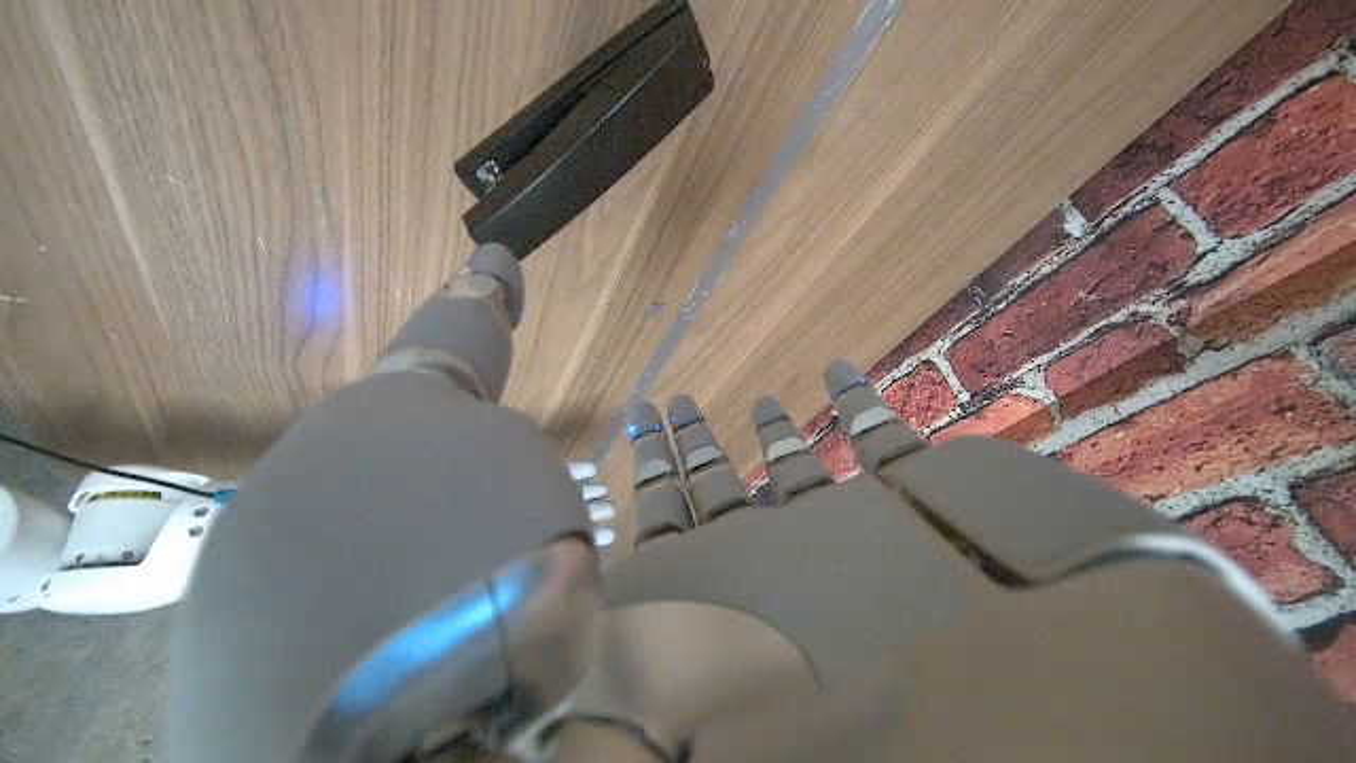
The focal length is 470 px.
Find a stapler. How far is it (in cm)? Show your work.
Location: (583, 128)
Opposite edges: (466, 230), (702, 40)
Apparent size = sqrt((702 - 466)^2 + (230 - 40)^2) = 303 px
Physical size: about 14.4 cm
Depth = focal length * physical size / apparent size = 470 * 14.4 / 303 = 22.3 cm
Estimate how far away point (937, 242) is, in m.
0.412
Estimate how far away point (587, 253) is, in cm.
34.9
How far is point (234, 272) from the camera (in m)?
0.307
